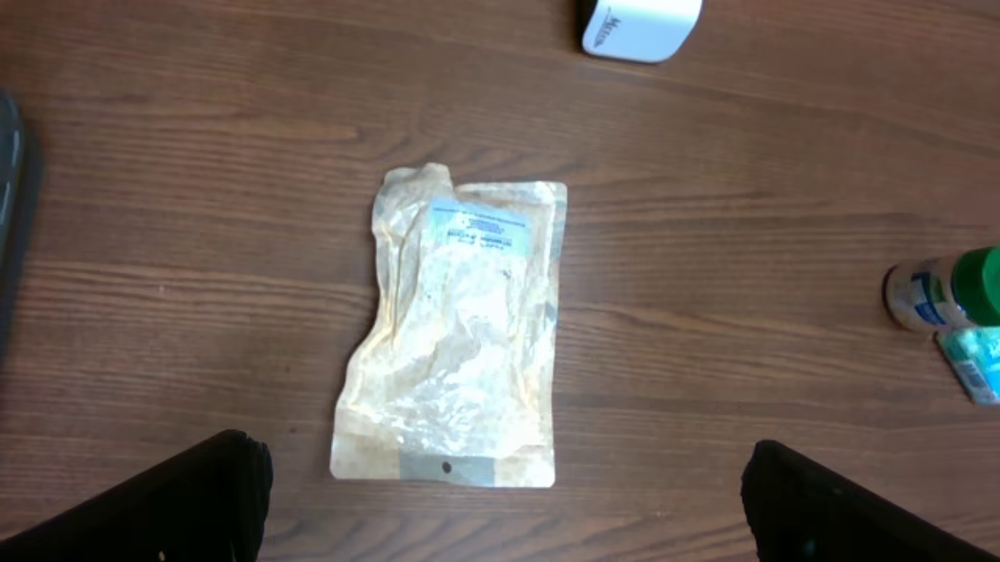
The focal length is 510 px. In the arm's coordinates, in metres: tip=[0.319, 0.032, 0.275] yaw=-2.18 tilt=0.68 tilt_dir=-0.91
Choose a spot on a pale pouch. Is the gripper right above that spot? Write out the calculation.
Pale pouch: pixel (442, 419)
Spot straight below the gripper: (410, 400)
Gap right in the picture ≈ 0.022 m
Gap up in the picture ≈ -0.013 m
Picture right, in the arm's axes = (cos(yaw), sin(yaw)) = (cos(-2.18), sin(-2.18)) = (-0.572, -0.820)
Picture up, in the arm's axes = (-sin(yaw), cos(yaw)) = (0.820, -0.572)
Move = gap right × picture right + gap up × picture up = 0.022 × (-0.572, -0.820) + (-0.013) × (0.820, -0.572) = (-0.023, -0.011) m
New position = tip + move = (0.319, 0.032) + (-0.023, -0.011) = (0.296, 0.021) m
Distance to move = √((-0.023)² + (-0.011)²) = 0.025 m
Lined up (within 0.02 m)? 0.025 ≥ 0.02, so no
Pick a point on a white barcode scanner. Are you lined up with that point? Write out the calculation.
White barcode scanner: pixel (636, 30)
Spot straight below the gripper: (410, 400)
Gap right in the picture ≈ 0.169 m
Gap up in the picture ≈ 0.297 m
Picture right, in the arm's axes = (cos(yaw), sin(yaw)) = (cos(-2.18), sin(-2.18)) = (-0.572, -0.820)
Picture up, in the arm's axes = (-sin(yaw), cos(yaw)) = (0.820, -0.572)
Move = gap right × picture right + gap up × picture up = 0.169 × (-0.572, -0.820) + 0.297 × (0.820, -0.572) = (0.147, -0.308) m
New position = tip + move = (0.319, 0.032) + (0.147, -0.308) = (0.466, -0.276) m
Distance to move = √(0.147² + (-0.308)²) = 0.341 m
Lined up (within 0.02 m)? 0.341 ≥ 0.02, so no
